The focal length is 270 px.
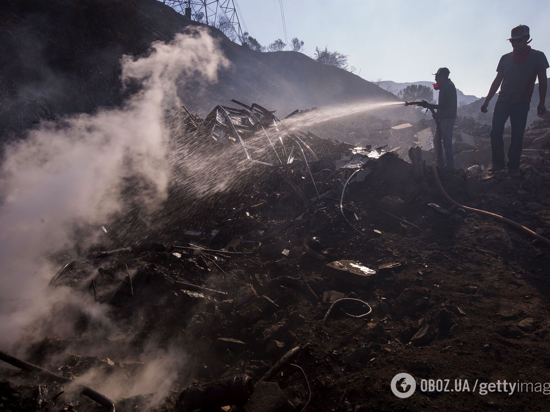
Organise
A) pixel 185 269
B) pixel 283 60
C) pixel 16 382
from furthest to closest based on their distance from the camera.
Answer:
pixel 283 60
pixel 185 269
pixel 16 382

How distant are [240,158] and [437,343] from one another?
4.32 meters

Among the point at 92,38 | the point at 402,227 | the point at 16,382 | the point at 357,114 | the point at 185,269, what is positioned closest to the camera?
the point at 16,382

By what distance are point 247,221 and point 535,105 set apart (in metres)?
36.1

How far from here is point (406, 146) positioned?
40.4 ft

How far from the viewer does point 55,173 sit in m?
4.49

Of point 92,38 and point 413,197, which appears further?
point 92,38

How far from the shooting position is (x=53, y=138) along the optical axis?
5.62m

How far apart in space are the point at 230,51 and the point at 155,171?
27.0 meters

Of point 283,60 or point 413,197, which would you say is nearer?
point 413,197

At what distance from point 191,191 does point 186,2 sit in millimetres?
27945

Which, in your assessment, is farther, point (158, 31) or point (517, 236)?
point (158, 31)

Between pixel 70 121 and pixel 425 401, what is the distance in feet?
31.0

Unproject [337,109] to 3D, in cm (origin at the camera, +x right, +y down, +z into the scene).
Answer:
(279, -428, 1168)

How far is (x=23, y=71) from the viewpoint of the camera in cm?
1091

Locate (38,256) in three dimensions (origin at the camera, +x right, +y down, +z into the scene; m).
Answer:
(-3.04, 0.65, 3.46)

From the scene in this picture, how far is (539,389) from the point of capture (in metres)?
1.75

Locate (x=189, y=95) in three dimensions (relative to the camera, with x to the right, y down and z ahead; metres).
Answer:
(-5.67, -7.34, 17.73)

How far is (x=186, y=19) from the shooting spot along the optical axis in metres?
26.1

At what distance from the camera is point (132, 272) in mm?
3110

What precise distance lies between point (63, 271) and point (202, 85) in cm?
1926

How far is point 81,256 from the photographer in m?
3.74

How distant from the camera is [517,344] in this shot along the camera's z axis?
2146 millimetres
